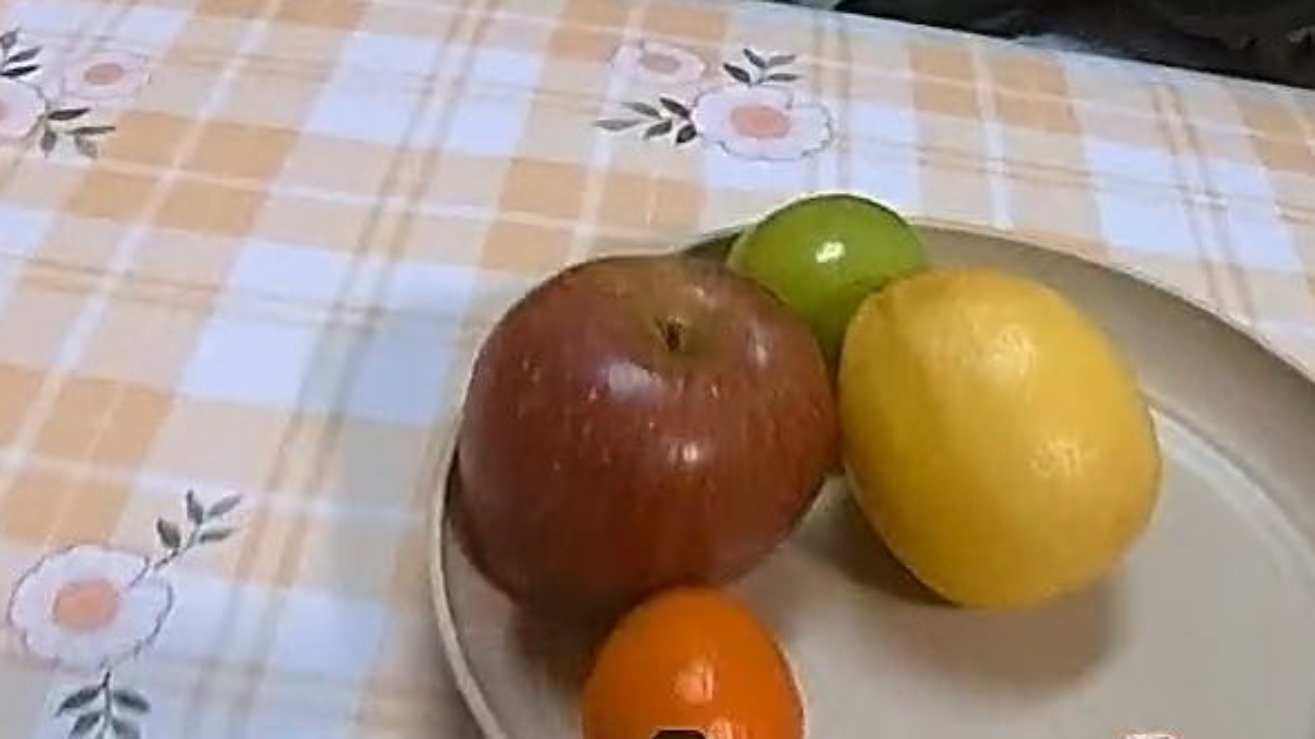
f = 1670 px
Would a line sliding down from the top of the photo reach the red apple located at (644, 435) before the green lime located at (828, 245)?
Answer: no
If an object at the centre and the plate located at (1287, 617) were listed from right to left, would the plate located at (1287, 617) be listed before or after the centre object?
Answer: before
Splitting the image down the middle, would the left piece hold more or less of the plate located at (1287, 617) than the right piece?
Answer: less
